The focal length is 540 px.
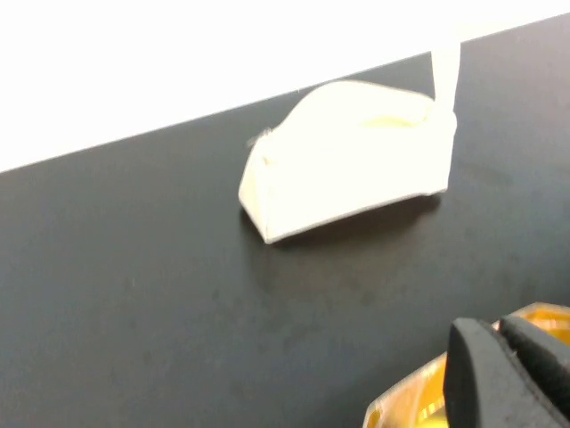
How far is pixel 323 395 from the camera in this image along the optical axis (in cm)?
37.1

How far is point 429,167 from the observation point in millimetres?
493

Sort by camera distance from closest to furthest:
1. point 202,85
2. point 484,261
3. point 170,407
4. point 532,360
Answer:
1. point 532,360
2. point 170,407
3. point 484,261
4. point 202,85

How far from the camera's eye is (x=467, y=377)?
0.097 meters

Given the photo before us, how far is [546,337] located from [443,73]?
43.8 cm

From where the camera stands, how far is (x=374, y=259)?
46.5 centimetres

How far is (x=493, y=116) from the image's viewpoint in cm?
64.3

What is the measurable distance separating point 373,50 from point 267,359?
1.685ft

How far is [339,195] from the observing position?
470 mm

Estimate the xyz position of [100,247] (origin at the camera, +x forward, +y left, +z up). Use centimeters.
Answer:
(46.0, 15.4, -2.2)

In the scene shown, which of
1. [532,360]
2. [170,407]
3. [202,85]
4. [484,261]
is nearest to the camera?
[532,360]

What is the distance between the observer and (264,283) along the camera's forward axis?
17.30 inches

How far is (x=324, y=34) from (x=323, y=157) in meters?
0.303

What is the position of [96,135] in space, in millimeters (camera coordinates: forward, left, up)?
(583, 199, 92)

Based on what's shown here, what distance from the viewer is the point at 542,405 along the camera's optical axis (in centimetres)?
7.9

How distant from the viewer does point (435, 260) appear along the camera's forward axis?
18.40 inches

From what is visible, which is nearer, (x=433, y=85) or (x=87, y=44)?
(x=87, y=44)

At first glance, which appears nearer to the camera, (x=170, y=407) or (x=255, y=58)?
(x=170, y=407)

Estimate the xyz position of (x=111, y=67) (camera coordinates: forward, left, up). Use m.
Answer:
(0.556, 0.174, 0.158)

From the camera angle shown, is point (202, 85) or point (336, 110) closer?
point (336, 110)

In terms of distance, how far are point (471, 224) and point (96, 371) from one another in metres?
0.346

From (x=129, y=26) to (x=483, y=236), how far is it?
40.0 centimetres

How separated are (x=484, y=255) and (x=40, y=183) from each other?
16.35 inches
